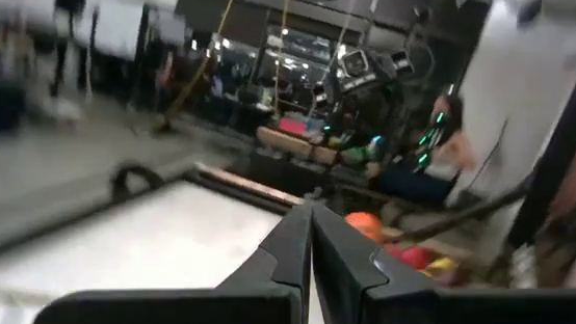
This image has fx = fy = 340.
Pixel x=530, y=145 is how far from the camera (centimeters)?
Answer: 427.9 cm
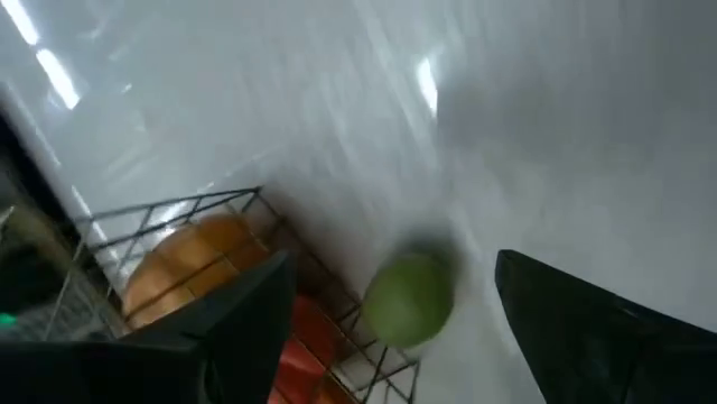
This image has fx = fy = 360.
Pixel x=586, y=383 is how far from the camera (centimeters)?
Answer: 6.9 cm
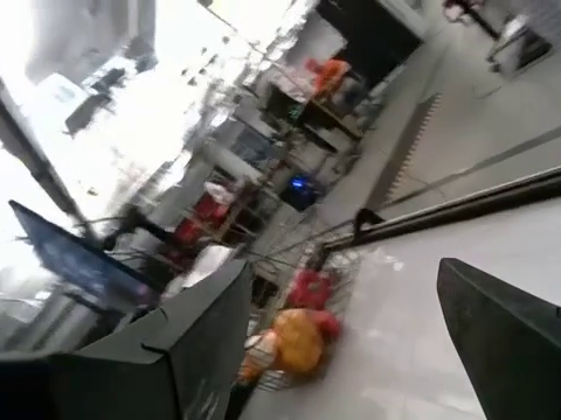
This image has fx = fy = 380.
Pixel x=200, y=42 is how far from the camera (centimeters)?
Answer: 471.8 cm
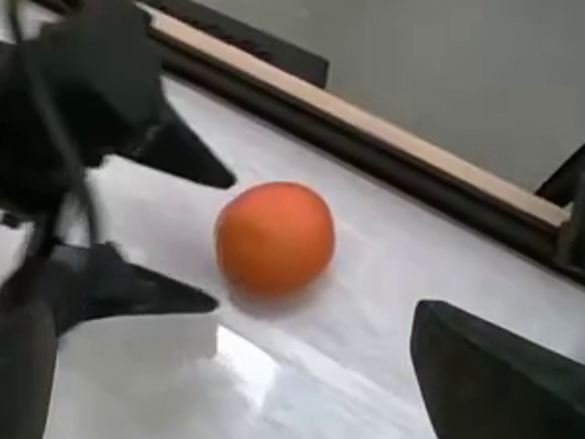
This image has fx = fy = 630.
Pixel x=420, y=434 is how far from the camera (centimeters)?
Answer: 41.5 cm
